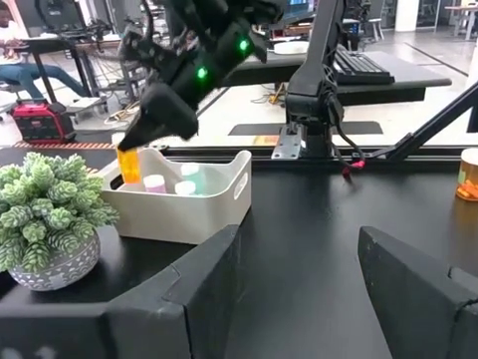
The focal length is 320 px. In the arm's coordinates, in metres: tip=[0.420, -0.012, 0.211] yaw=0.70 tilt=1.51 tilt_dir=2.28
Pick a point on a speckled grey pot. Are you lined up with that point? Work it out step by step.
Speckled grey pot: at (46, 273)
Going straight down, the gripper lands: below the image
Gap right in the image ≈ -0.258 m
Gap up in the image ≈ 0.178 m
Image right, in the arm's axes = (cos(yaw), sin(yaw)) = (cos(0.70), sin(0.70)) = (0.765, 0.644)
Image up, in the arm's axes = (-sin(yaw), cos(yaw)) = (-0.644, 0.765)
Move = gap right * image right + gap up * image up = -0.258 * (0.765, 0.644) + 0.178 * (-0.644, 0.765) = (-0.312, -0.030) m
New position = tip + move = (0.420, -0.012) + (-0.312, -0.030) = (0.108, -0.042) m
Distance to move = sqrt((-0.312)^2 + (-0.030)^2) = 0.313 m
Lined up (within 0.02 m)? 0.313 >= 0.02, so no
